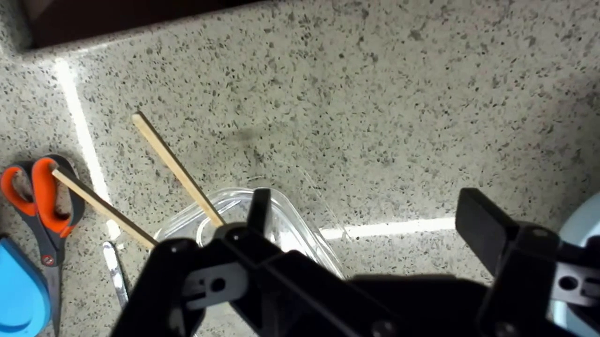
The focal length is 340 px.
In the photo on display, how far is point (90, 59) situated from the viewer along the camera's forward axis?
0.970 ft

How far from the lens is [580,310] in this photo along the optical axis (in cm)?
11.5

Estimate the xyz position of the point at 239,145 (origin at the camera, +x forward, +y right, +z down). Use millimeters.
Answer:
(297, -55, -21)

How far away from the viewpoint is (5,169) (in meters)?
0.315

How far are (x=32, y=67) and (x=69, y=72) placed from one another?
0.114ft

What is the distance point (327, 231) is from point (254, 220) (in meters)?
0.188

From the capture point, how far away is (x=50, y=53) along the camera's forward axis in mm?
300

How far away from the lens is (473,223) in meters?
0.147

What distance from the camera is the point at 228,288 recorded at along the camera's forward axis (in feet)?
0.384

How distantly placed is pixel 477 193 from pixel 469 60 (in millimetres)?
148

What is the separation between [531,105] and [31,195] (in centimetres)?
44.4

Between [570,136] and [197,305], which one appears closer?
[197,305]

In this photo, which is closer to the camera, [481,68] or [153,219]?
[481,68]

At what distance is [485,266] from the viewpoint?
138mm

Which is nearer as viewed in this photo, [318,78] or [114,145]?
[318,78]

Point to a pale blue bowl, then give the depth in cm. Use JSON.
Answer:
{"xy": [583, 222], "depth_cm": 22.4}

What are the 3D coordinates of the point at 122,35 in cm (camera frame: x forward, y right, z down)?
(28.9, -15.1, -11.3)

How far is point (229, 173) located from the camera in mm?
305
